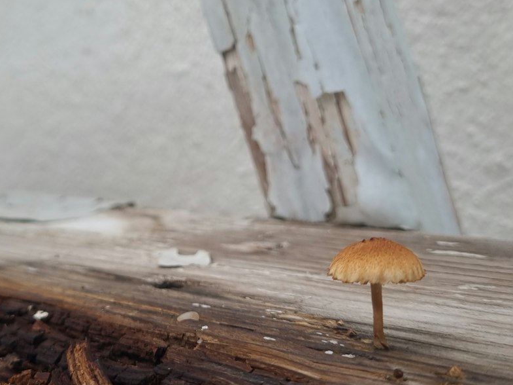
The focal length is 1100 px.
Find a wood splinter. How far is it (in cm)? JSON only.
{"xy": [91, 378], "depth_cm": 22.2}
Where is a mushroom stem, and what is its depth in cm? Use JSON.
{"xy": [378, 315], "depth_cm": 22.6}
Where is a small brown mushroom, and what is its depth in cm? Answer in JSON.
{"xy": [376, 273], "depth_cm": 21.9}
